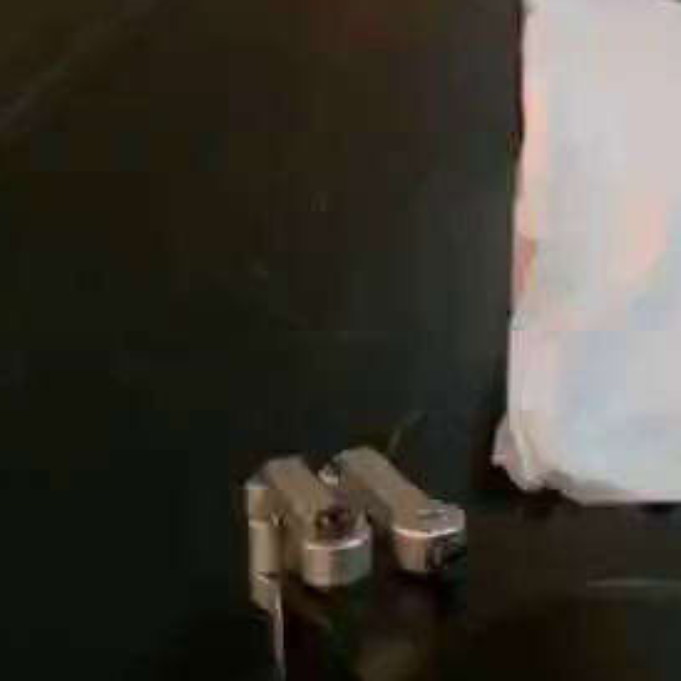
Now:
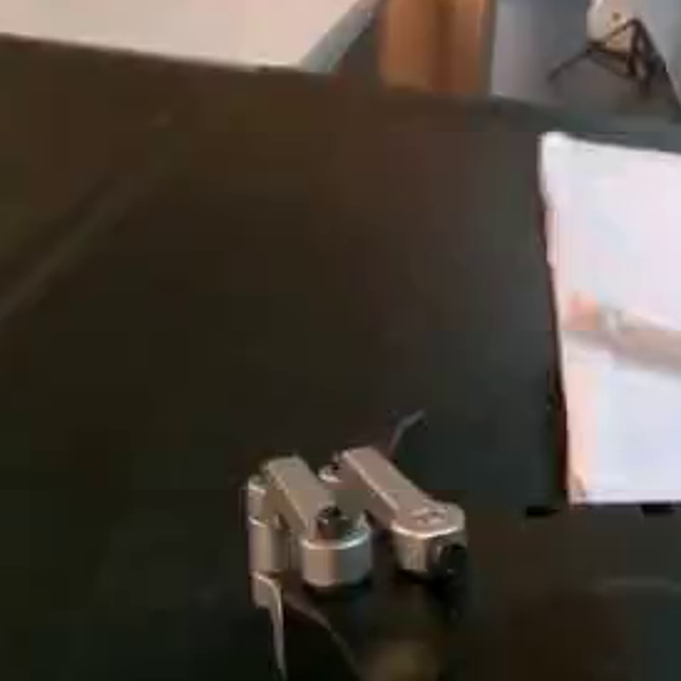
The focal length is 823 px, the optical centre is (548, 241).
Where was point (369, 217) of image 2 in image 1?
[375, 29]
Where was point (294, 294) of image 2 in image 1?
[315, 81]
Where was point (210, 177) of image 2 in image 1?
out of view
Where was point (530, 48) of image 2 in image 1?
out of view
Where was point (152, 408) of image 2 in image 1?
[209, 149]
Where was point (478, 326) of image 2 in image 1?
[462, 129]
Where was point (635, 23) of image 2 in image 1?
out of view
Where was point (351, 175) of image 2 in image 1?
out of view
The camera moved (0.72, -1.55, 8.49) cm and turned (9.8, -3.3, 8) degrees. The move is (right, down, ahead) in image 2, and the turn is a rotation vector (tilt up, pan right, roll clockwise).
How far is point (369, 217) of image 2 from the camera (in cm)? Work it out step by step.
Same point in image 1: (375, 29)
Lens distortion: small
With the camera's turn undone = (375, 29) rotated by (-9.8, 3.3, -8) degrees = (411, 197)
Shift in x = 411 - 369 = 42 px
Pixels from centre = 411 - 548 = -137 px
Depth = (focal length * move right - pixels from centre * move ahead) / shift = (823 * 0.72 - (-137) * 8.49) / 42 = (592.56 - (-1163.13)) / 42 = 1755.69 / 42 = 41.8 cm
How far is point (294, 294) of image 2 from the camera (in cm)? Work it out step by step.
Same point in image 1: (315, 81)
Lens distortion: small
With the camera's turn undone = (315, 81) rotated by (-9.8, 3.3, -8) degrees = (359, 254)
Shift in x = 359 - 294 = 65 px
Pixels from centre = 359 - 548 = -189 px
Depth = (focal length * move right - pixels from centre * move ahead) / shift = (823 * 0.72 - (-189) * 8.49) / 65 = (592.56 - (-1604.61)) / 65 = 2197.17 / 65 = 33.8 cm
